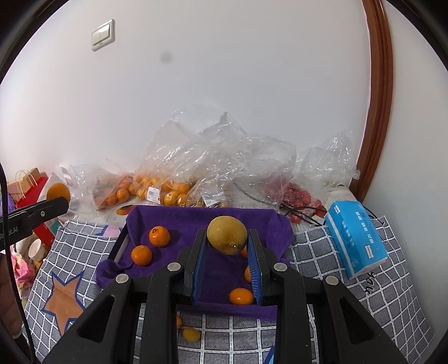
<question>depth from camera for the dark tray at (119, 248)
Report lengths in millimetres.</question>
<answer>297 mm or so.</answer>
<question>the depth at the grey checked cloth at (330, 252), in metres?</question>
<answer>0.276 m from the camera.</answer>
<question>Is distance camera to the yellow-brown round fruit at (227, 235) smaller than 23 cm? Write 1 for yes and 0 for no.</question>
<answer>1</answer>
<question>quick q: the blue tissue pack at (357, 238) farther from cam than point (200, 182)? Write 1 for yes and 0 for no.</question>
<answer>0</answer>
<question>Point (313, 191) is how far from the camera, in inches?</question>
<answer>Maybe 15.8 in.</answer>
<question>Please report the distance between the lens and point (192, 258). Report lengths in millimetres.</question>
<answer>85 mm from the camera.</answer>
